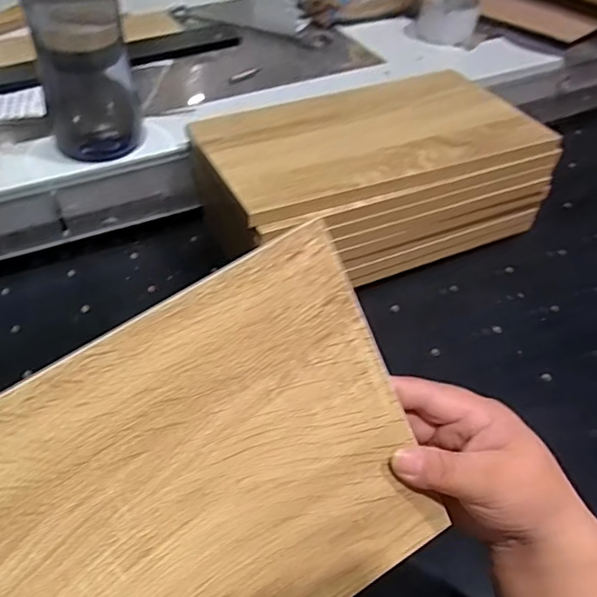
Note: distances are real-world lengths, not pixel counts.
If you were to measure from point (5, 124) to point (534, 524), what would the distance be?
73.1 cm

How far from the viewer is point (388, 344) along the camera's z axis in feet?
2.04

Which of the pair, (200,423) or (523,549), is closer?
(200,423)

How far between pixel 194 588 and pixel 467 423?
176 millimetres

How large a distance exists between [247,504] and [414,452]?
98mm

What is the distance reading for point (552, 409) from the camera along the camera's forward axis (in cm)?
55.9

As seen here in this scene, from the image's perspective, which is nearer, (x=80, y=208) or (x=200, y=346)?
(x=200, y=346)

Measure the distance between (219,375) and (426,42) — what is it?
790mm

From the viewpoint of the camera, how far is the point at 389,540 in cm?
29.5

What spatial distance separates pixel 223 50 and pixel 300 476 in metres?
0.76

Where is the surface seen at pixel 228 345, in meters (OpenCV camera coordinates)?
(-0.036, 0.024, 0.258)

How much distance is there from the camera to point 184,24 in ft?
2.99

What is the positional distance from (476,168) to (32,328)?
1.703ft

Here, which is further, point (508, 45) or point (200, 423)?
point (508, 45)

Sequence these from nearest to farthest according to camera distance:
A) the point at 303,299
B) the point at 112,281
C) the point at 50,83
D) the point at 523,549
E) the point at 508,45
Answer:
the point at 303,299
the point at 523,549
the point at 50,83
the point at 112,281
the point at 508,45

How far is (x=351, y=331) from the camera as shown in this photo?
0.29 m

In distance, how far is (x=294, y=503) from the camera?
270mm

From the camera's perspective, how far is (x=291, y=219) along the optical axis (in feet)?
1.78

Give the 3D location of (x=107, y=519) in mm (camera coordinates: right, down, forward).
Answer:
(-92, 106, 227)

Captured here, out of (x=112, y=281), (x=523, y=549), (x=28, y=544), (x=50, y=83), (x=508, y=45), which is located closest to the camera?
(x=28, y=544)

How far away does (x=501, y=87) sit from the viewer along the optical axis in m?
0.90

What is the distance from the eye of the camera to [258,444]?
0.26 meters

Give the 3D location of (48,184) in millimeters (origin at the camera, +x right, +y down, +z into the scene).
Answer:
(-288, -125, 607)
